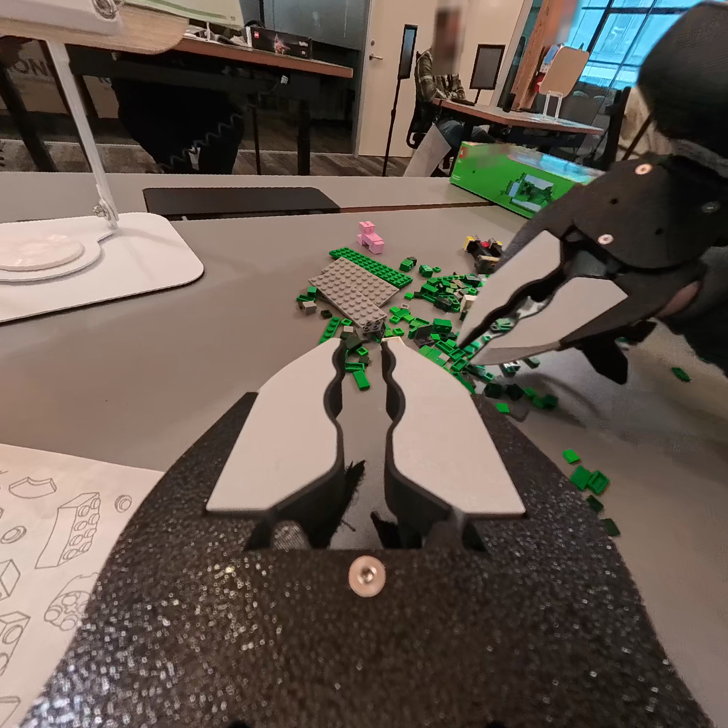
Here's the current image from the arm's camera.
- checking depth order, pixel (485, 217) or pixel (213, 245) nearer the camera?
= pixel (213, 245)
